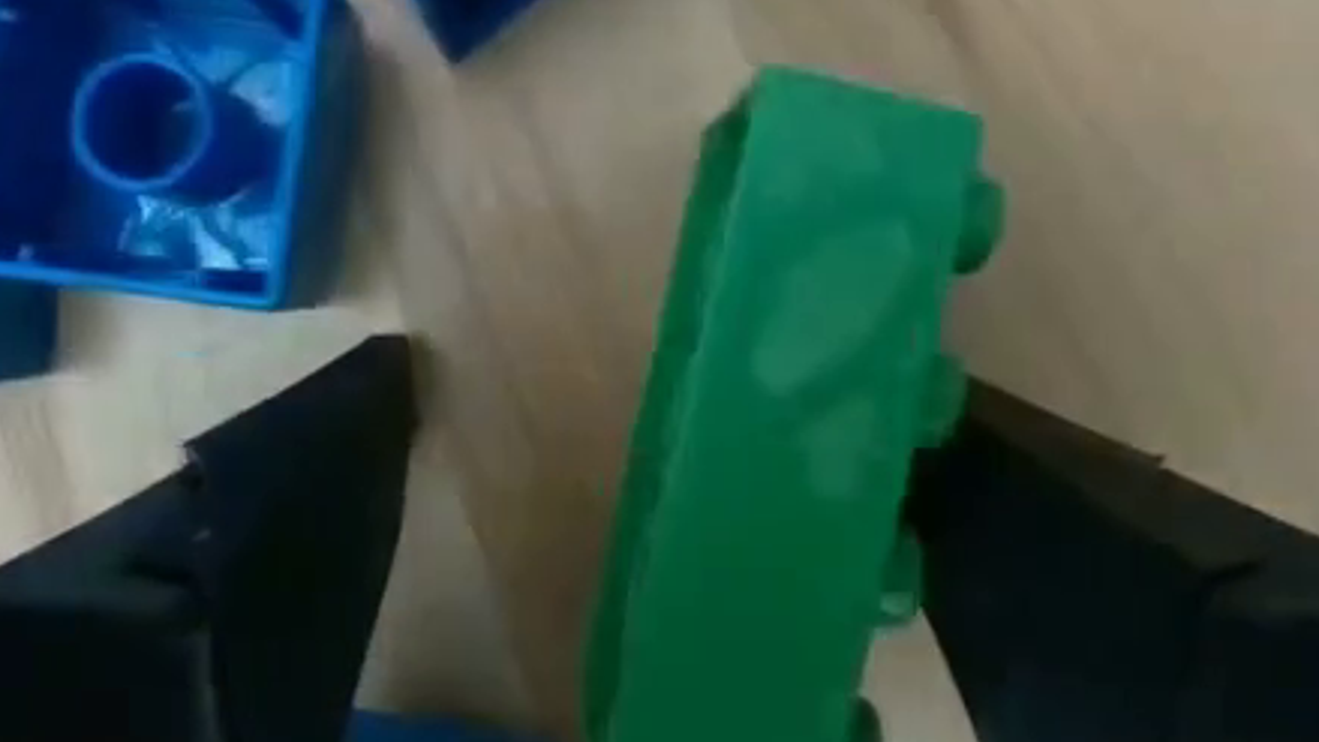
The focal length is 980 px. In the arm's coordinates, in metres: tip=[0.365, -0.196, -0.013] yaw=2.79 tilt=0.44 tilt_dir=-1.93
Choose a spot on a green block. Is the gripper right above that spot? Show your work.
Green block: at (800, 401)
Where the gripper would land: (653, 398)
Gap right in the picture ≈ 0.007 m
Gap up in the picture ≈ 0.002 m
Picture right, in the arm's axes = (cos(yaw), sin(yaw)) = (cos(2.79), sin(2.79)) = (-0.939, 0.344)
Picture up, in the arm's axes = (-sin(yaw), cos(yaw)) = (-0.344, -0.939)
Move = gap right · picture right + gap up · picture up = 0.007 · (-0.939, 0.344) + 0.002 · (-0.344, -0.939) = (-0.007, 0.001) m
Target = tip + move = (0.365, -0.196) + (-0.007, 0.001) = (0.358, -0.195) m
Length of the move = √((-0.007)² + 0.001²) = 0.007 m
Lined up (within 0.02 m)? 0.007 < 0.02, so yes
